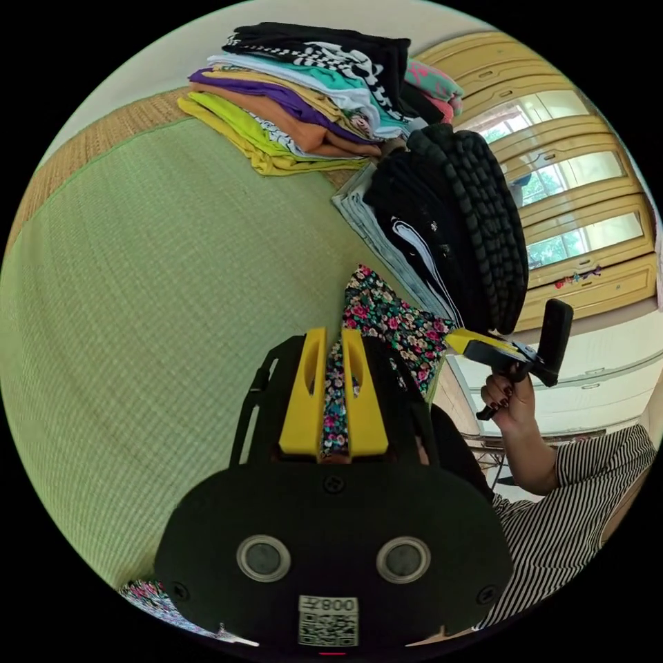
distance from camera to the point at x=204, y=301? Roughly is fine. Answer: ~193 mm
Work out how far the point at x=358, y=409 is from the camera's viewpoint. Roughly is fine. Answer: ~75 mm
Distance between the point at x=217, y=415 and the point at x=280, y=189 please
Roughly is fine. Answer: ~375 mm
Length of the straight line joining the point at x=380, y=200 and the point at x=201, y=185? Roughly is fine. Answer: ~310 mm
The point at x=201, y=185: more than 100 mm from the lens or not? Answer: Yep
